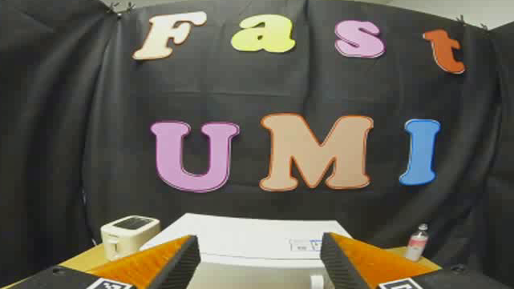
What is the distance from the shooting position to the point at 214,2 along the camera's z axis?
27.78 inches

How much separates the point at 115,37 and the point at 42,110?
379 millimetres

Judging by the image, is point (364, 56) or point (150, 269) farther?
point (364, 56)

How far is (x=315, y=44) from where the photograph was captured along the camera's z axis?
67.4cm

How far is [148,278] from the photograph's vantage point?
7.9 centimetres

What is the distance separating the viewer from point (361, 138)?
658 mm

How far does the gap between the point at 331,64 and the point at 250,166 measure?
39.5cm

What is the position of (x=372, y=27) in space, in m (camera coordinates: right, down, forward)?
(0.362, -0.416, 0.665)

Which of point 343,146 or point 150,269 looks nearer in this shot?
point 150,269

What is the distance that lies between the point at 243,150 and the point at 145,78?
392 mm

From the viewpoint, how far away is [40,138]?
59.1 centimetres

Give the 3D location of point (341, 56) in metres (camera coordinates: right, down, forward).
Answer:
(0.241, -0.287, 0.665)

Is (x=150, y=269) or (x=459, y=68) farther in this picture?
(x=459, y=68)

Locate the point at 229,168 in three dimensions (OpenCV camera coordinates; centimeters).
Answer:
(-7.6, 7.4, 68.4)

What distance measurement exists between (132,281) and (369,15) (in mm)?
892

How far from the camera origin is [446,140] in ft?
2.085

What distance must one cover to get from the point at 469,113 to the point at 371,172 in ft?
1.408

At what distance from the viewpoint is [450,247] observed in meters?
0.596

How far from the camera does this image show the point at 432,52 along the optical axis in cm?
65.0

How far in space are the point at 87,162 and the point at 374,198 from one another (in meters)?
0.905

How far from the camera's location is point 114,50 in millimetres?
715
